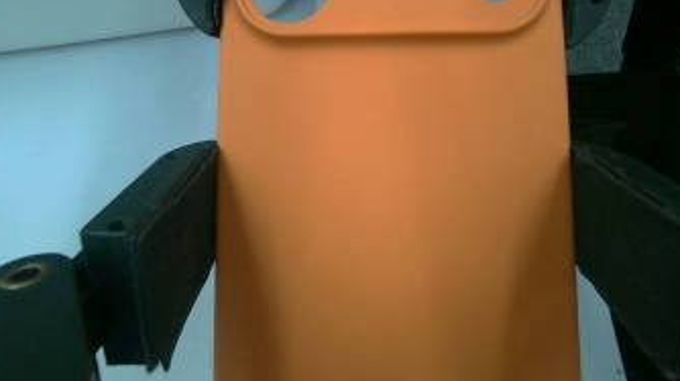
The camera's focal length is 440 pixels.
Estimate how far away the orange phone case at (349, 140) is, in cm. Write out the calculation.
Actual size ≈ 6.8 cm
Edges: (220, 140), (567, 140)
Size in the image = 567 − 220 = 347 px
Depth = focal length × actual size ÷ size in the image = 440 × 6.8 ÷ 347 = 8.6 cm
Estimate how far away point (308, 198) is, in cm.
8.4
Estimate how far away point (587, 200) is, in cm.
8.0
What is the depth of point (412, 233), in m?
0.083
